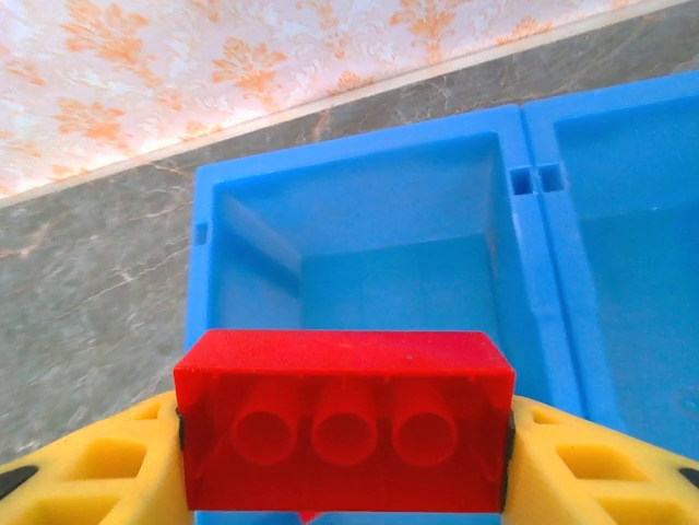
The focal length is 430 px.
Q: What margin of depth does the spot at column 48, row 181 have over the spot at column 72, row 372? [mm]
A: 75 mm
Q: What's the depth to the spot at column 107, row 74? [mm]
A: 313 mm
Q: In this picture, how far from the camera is the spot at column 305, row 488? [mm]
A: 85 mm
